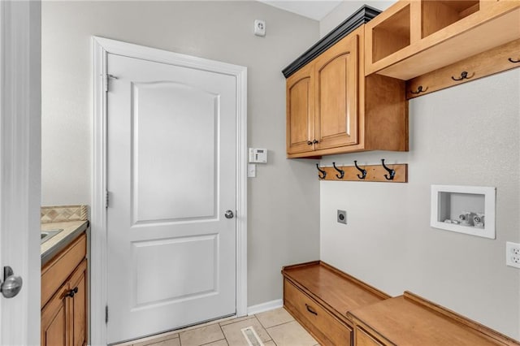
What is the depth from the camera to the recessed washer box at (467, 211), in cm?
130.0
